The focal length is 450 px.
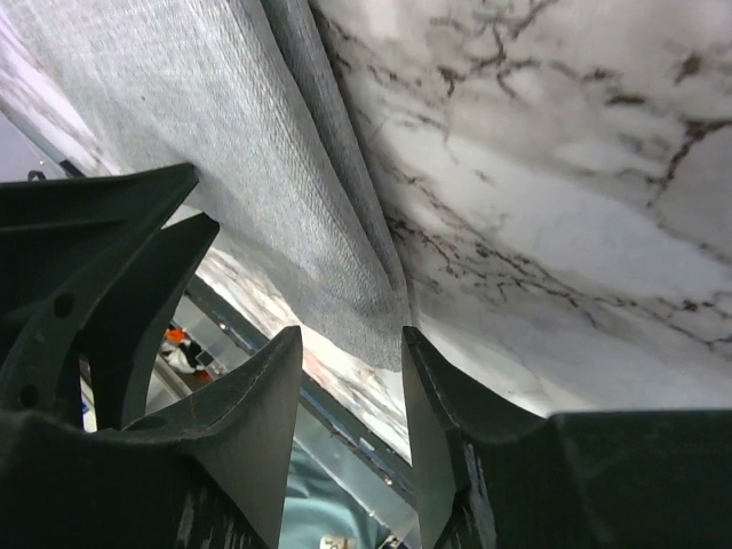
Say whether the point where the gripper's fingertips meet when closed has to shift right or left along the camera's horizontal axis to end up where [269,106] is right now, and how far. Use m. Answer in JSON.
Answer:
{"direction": "left", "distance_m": 0.020}

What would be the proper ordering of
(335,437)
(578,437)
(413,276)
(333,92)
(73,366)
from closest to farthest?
(578,437) → (333,92) → (413,276) → (73,366) → (335,437)

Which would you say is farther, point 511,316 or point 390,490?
point 390,490

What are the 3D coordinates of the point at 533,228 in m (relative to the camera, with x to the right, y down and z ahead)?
(0.035, -0.010, 0.095)

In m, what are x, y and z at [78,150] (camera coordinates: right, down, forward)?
(-0.279, -0.121, 0.426)

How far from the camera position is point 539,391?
0.138 m

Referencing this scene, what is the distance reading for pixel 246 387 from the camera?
3.70 inches

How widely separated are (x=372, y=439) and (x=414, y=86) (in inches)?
13.63

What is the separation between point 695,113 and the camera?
0.199 feet

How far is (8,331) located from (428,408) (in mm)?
156

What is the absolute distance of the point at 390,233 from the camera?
136 mm

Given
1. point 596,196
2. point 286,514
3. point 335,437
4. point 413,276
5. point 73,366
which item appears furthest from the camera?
point 286,514

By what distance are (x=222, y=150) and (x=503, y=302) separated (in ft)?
0.381

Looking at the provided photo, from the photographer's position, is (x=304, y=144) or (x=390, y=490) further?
(x=390, y=490)

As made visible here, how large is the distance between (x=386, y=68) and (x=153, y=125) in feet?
0.502

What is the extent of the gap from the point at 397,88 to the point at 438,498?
0.079 m

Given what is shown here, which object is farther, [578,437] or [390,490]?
[390,490]

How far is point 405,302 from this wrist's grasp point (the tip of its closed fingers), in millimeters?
21

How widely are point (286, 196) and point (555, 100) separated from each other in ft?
0.295

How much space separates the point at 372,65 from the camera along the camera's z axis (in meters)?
0.095

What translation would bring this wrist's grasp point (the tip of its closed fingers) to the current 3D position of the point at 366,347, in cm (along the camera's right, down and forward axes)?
(0.5, 0.8, 2.5)

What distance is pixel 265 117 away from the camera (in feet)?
0.394

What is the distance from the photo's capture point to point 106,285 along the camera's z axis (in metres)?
0.179

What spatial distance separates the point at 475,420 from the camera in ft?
0.241

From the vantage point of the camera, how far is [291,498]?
1072mm

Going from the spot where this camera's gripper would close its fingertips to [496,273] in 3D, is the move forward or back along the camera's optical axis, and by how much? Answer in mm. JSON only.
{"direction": "back", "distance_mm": 35}

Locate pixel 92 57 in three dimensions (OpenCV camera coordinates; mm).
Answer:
(-125, -99, 200)
